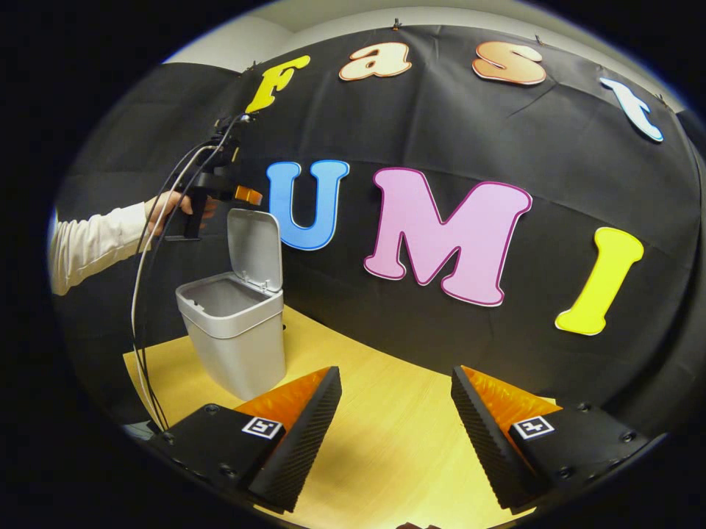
**So how far away from us is the point at x=576, y=170 in this picture?**
approx. 271 millimeters

**So how far away from us is the point at x=503, y=374 in this picture?**
approx. 516 millimeters

**So how far away from us is the point at x=203, y=292 in this picture?**
approx. 529 millimeters

**So how far away from us is the point at x=437, y=194 in this picture?**
approx. 471 millimeters

**So how far away from us is the point at x=415, y=339 in this picture?**
approx. 655 millimeters

**So how far away from us is the point at x=414, y=430 in this picture?**
approx. 437 millimeters

